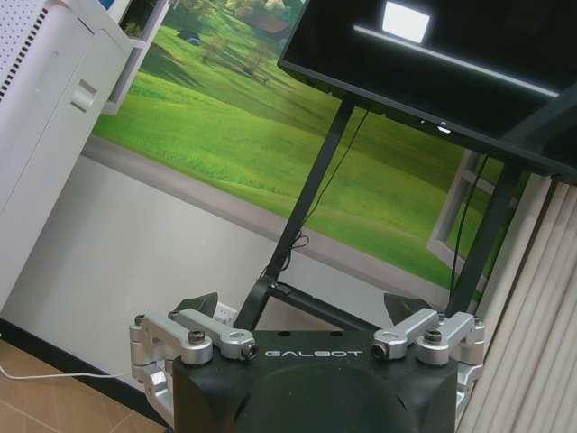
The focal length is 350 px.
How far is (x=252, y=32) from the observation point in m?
1.25

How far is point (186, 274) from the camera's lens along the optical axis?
1181mm

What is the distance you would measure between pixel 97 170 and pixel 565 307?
1.51 meters

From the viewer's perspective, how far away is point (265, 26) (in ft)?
4.08

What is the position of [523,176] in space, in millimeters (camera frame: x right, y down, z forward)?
(762, -138, 1109)

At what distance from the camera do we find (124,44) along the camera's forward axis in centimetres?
100.7

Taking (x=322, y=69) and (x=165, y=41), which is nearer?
(x=322, y=69)

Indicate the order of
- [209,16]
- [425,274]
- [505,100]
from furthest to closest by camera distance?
[209,16]
[425,274]
[505,100]

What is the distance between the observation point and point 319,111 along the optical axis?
1.20 m

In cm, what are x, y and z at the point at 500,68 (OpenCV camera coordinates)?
(56.9, -39.7, 91.3)

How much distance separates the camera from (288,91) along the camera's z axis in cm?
121.5

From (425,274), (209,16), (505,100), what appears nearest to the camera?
(505,100)

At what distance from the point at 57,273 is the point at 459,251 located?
53.30 inches

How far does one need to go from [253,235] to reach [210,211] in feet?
0.56

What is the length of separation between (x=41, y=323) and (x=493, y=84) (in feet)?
5.19

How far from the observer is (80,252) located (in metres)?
1.22

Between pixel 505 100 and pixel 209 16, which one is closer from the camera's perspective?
pixel 505 100

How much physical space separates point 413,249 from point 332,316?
1.419 feet

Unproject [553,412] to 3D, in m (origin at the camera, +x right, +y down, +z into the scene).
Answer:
(0.712, 0.510, 0.925)

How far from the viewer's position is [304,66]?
3.182 ft

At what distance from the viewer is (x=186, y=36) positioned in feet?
4.14

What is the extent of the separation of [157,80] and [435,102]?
36.66 inches

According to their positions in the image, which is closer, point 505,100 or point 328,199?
point 505,100
